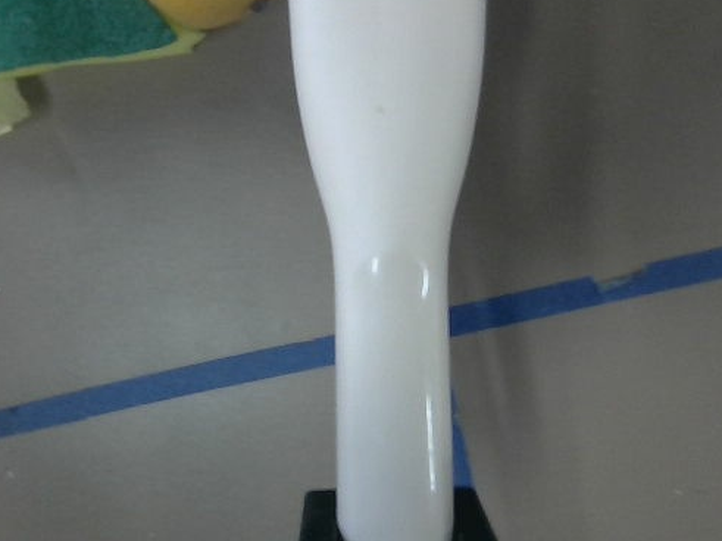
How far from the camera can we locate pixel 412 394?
13.8 cm

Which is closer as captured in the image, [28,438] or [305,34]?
[305,34]

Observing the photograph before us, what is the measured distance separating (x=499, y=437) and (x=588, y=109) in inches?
4.20

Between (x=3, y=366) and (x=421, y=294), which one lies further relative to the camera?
(x=3, y=366)

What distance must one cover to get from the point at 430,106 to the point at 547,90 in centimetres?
7.6

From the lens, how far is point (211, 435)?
0.227 meters

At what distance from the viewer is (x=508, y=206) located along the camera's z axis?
0.685 ft

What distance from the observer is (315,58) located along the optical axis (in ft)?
0.458

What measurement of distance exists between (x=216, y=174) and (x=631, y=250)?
0.129 metres

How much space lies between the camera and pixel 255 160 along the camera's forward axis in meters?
0.206

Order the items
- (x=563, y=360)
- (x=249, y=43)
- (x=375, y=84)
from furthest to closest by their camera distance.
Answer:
(x=563, y=360), (x=249, y=43), (x=375, y=84)

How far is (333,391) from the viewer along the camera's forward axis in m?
0.223

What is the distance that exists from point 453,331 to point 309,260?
0.167 feet

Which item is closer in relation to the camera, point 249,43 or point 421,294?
point 421,294

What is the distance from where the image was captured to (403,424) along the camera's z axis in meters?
0.137

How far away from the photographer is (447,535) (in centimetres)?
13.7

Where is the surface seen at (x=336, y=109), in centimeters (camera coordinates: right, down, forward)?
(-0.5, -3.3, 14.0)

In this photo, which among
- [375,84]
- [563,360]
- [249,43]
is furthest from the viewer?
[563,360]

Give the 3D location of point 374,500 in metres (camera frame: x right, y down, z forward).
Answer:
(0.003, 0.046, 0.134)

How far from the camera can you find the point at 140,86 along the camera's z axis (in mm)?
201

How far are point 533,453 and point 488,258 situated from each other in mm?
68

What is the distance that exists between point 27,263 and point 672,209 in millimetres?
200

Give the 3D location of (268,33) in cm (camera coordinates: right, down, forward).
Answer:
(-2.7, -6.8, 19.8)
